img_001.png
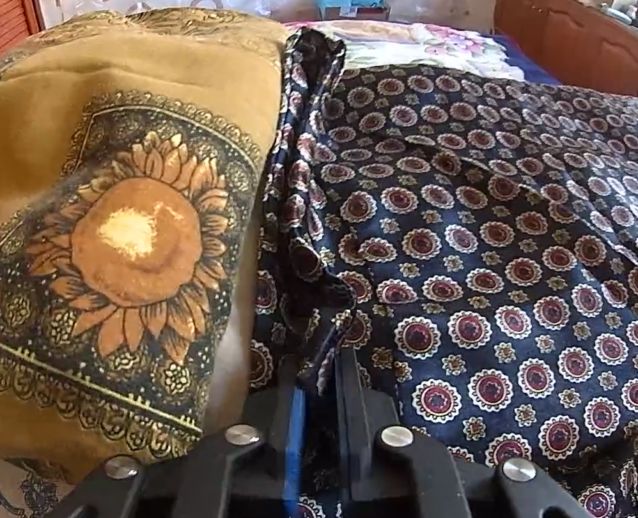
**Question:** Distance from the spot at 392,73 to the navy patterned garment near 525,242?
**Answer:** ~14.0 cm

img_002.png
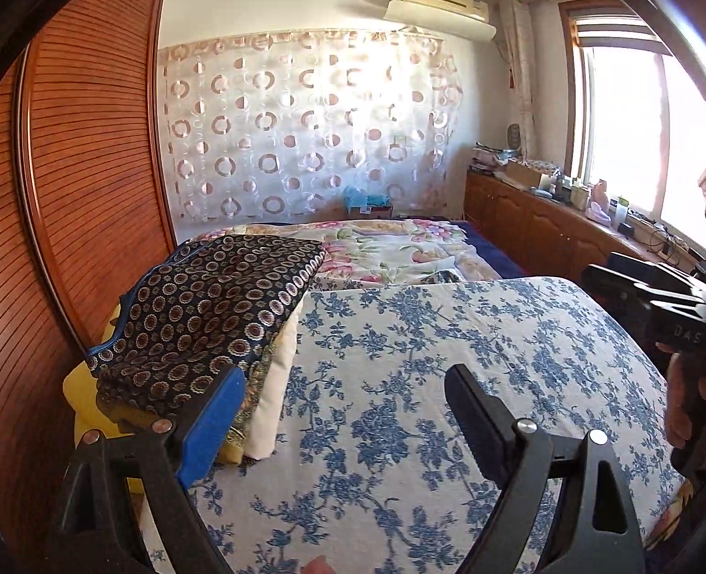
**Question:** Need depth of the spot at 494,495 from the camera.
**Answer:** ~15.8 cm

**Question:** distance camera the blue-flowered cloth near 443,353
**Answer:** ~29.9 cm

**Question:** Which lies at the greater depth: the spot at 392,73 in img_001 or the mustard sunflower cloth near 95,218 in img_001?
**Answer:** the spot at 392,73 in img_001

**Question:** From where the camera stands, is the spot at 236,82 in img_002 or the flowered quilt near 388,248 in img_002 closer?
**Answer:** the flowered quilt near 388,248 in img_002

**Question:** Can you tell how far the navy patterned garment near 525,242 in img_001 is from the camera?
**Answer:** ~16.3 cm

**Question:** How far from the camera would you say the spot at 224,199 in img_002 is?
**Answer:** ~180.7 cm

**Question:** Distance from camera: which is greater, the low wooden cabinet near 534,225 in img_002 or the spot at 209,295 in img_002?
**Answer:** the low wooden cabinet near 534,225 in img_002

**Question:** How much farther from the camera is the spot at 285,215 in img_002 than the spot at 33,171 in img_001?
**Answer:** 185.8 cm

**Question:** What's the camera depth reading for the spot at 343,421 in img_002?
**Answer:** ~22.7 cm

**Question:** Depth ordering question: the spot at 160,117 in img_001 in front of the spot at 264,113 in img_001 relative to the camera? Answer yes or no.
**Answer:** yes

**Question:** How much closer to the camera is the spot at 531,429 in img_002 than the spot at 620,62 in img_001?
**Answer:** 99.0 cm

